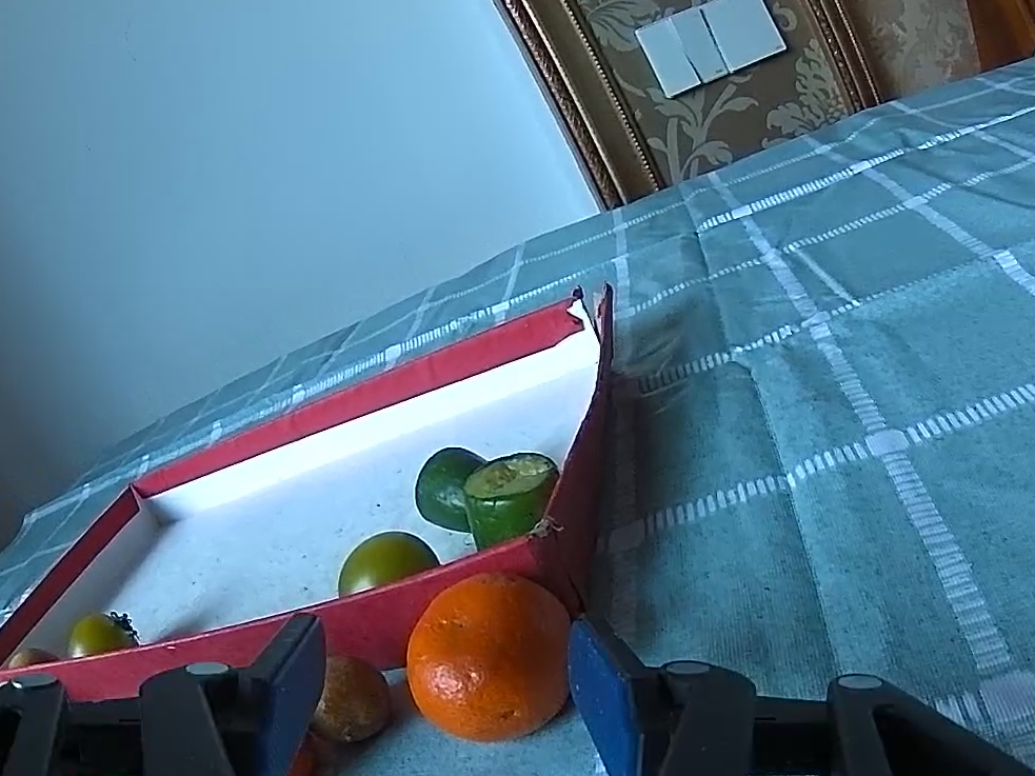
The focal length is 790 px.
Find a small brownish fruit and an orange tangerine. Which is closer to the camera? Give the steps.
Small brownish fruit: pixel (351, 698), depth ~ 21.7 cm
Orange tangerine: pixel (490, 656), depth ~ 18.4 cm
Comparison: 18.4 < 21.7
Closer: orange tangerine
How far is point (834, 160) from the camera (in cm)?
50.3
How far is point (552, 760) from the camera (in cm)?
18.0
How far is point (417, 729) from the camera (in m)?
0.216
